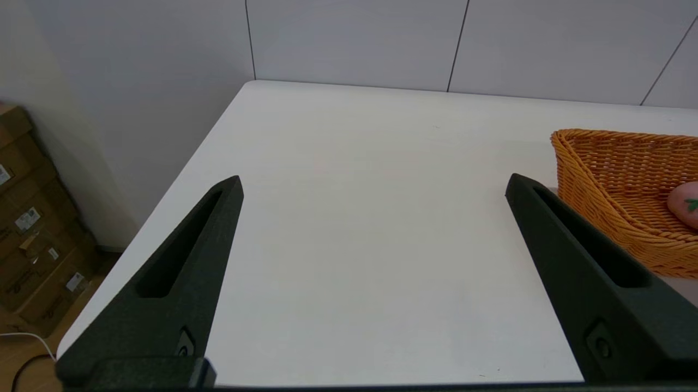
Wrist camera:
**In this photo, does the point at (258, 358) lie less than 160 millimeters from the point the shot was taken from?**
nope

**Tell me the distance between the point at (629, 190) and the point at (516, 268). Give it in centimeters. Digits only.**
23.9

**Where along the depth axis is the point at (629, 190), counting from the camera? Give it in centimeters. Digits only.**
47.4

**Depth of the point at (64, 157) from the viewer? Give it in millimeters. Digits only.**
866

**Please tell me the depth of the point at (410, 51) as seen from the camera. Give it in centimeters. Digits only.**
64.7

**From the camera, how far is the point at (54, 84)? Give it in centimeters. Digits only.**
73.6

